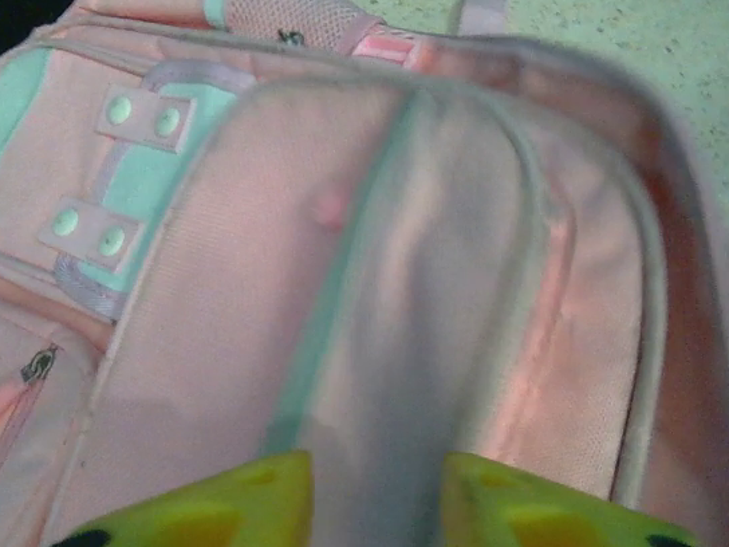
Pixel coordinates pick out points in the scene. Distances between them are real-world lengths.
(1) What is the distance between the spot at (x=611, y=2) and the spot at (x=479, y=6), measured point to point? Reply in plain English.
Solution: About 7.9 cm apart.
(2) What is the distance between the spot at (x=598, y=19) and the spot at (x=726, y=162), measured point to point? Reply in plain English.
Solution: About 11.4 cm apart.
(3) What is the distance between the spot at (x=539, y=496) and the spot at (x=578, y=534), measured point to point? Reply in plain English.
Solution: About 0.6 cm apart.
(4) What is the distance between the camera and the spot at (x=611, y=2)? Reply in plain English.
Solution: It's roughly 31.5 cm from the lens.
